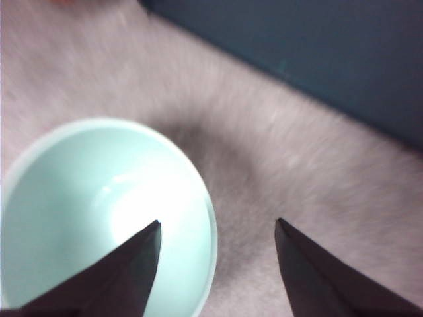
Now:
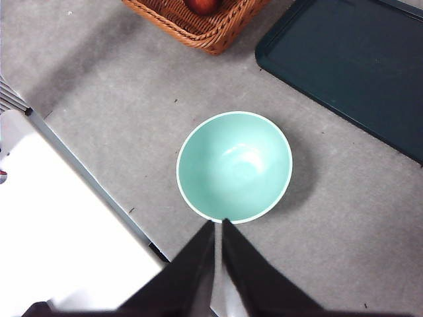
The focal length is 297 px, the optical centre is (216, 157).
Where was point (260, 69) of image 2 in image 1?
[149, 17]
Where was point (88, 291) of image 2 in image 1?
out of view
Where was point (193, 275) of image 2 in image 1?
on the gripper
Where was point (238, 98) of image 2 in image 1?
[118, 78]
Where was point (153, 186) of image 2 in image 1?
out of view
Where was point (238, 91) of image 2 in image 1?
[115, 64]
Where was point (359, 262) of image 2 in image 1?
out of view
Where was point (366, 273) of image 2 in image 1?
out of view
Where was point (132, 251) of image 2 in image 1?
out of view
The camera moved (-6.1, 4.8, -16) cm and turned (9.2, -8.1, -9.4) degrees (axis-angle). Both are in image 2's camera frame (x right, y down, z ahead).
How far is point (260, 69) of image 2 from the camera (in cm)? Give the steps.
Same point in image 1: (149, 17)
Lens distortion: small
With the camera's turn undone = (149, 17) rotated by (-9.2, 8.1, 9.4) degrees = (213, 68)
Parallax in x = 213 - 260 = -47 px
Pixels from centre = 213 - 216 = -3 px
Depth = (focal length * move right - pixels from centre * move ahead) / parallax = (297 * (-6.1) - (-3) * (-16)) / (-47) = (-1811.7 - 48) / (-47) = -1859.7 / (-47) = 39.6 cm
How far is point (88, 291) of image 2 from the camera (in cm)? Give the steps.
Same point in image 1: out of view, so can't triangulate
Depth by eye: about 35.9 cm
